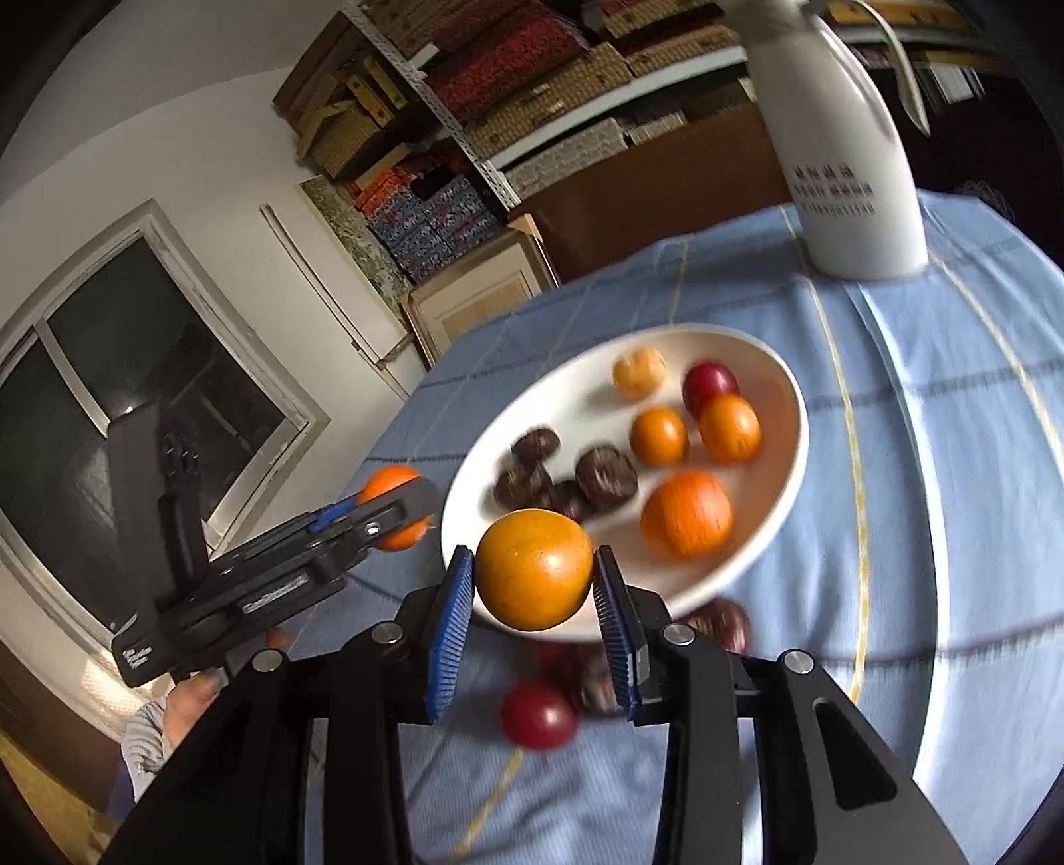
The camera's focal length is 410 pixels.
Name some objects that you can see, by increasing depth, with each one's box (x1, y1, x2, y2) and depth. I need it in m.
dark brown chestnut: [683, 597, 752, 654]; 0.155 m
dark brown chestnut: [575, 445, 638, 511]; 0.233 m
dark brown chestnut: [493, 464, 552, 510]; 0.287 m
dark brown chestnut: [511, 427, 561, 466]; 0.310 m
white plate: [441, 325, 808, 641]; 0.356 m
beige woven box: [505, 118, 627, 200]; 0.906 m
beige woven box: [311, 105, 378, 178]; 1.089 m
wooden picture frame: [400, 229, 557, 365]; 1.209 m

